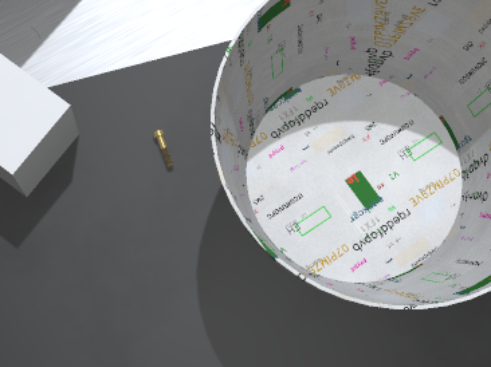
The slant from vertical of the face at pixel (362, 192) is 90°.
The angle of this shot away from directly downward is 16°.
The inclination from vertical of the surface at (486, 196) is 17°.
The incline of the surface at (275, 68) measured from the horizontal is 73°.
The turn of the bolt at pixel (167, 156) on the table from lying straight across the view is 69°.
